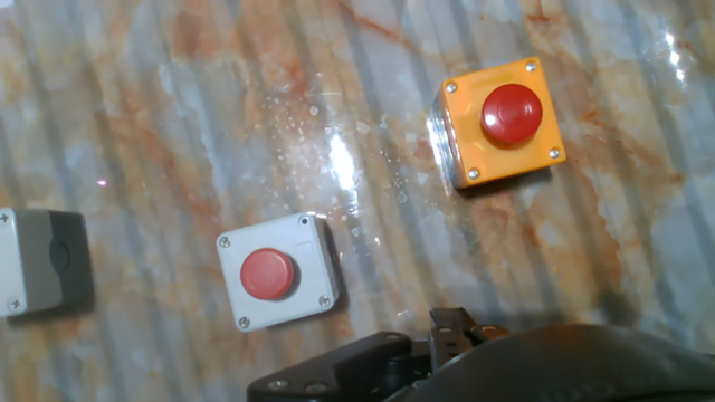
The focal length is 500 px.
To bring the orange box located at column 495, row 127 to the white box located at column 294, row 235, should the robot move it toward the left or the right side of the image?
left
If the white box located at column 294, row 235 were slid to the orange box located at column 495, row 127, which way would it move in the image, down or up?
up
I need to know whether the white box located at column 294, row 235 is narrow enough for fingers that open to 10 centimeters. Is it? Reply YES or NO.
YES
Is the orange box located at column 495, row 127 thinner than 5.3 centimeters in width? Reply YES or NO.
NO
